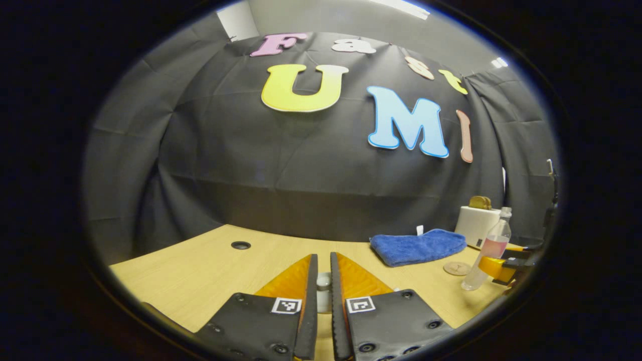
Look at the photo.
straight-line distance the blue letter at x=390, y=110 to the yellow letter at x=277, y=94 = 454 millimetres
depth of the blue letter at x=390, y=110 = 531 millimetres
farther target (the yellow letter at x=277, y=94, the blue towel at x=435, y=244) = The yellow letter
